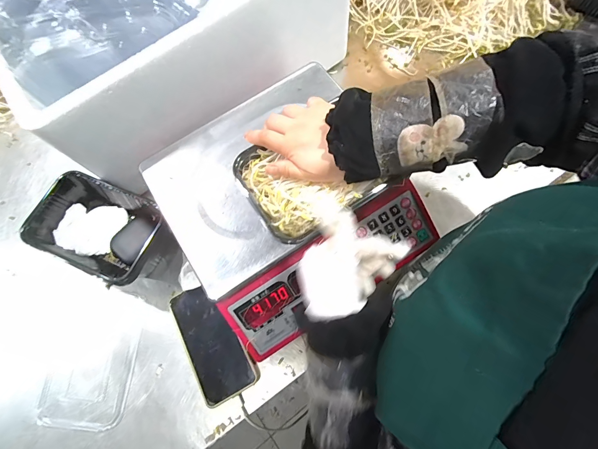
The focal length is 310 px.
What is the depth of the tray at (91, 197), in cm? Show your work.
Opposite edges: (31, 211), (149, 273)
Actual span ≈ 19.9 cm
Span in pixels = √((149 - 31)² + (273 - 211)²) = 133 px
Depth = focal length · actual span / span in pixels = 310 · 19.9 / 133 = 46.4 cm
